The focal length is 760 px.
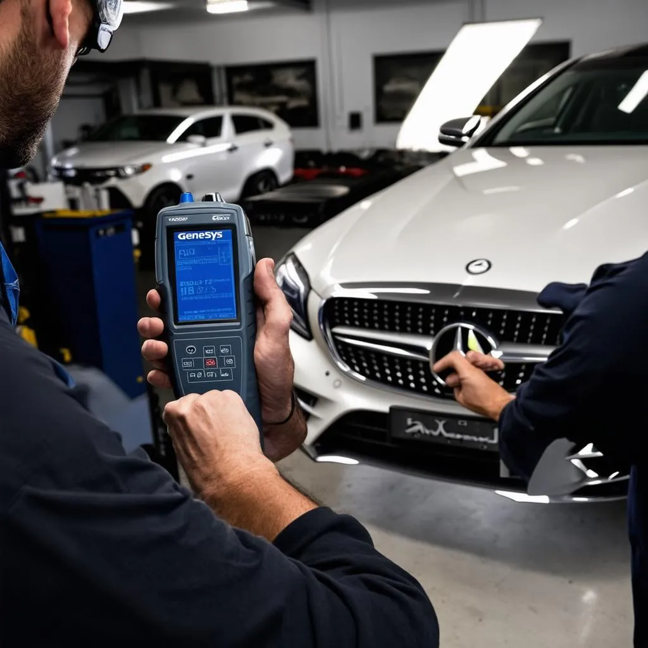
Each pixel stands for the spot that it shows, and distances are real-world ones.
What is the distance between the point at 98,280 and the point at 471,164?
1.63 metres

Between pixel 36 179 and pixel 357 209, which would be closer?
pixel 357 209

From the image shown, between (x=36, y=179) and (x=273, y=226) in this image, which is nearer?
(x=273, y=226)

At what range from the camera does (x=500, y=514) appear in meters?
2.26

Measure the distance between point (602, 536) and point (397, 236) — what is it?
1.02 metres

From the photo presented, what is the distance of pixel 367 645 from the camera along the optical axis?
1.72ft

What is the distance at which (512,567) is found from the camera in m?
2.01

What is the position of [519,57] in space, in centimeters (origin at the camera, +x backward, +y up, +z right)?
(-1041, 366, 269)

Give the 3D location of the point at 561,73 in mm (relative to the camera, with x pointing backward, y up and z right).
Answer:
(-3164, 1047, 991)

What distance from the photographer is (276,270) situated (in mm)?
2436

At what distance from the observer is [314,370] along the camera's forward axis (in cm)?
215

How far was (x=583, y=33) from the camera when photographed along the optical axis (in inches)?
403

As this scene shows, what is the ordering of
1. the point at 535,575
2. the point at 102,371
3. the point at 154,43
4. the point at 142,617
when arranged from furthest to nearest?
1. the point at 154,43
2. the point at 102,371
3. the point at 535,575
4. the point at 142,617

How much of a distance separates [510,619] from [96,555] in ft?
5.27

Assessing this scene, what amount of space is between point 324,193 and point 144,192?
5.60ft

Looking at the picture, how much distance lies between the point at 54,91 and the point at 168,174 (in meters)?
6.65

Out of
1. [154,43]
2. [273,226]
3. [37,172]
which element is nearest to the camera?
[273,226]

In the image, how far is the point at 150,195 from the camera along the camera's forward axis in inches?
273

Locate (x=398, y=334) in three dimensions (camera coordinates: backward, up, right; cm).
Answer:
(-202, -3, 20)

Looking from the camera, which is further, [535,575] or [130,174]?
[130,174]

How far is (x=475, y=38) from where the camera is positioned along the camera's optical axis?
7230 mm

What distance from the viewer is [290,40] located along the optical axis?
1251 centimetres

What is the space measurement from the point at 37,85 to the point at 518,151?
2.43 metres
